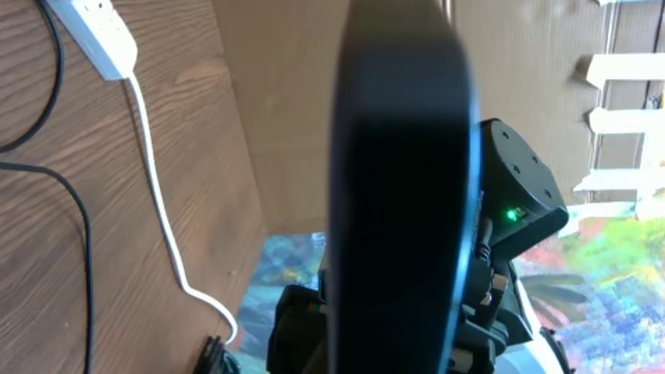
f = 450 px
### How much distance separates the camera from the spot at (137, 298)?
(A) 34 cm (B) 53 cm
B

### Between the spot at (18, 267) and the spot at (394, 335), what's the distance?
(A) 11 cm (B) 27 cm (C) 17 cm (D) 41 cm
D

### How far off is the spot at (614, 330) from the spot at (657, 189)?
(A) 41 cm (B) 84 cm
A

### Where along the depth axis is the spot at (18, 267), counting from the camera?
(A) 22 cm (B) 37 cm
B

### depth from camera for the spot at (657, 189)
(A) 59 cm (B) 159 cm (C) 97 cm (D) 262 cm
C

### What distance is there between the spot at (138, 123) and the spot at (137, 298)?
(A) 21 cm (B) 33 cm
A

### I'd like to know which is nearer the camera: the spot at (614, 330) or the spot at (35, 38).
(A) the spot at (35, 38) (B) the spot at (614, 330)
A

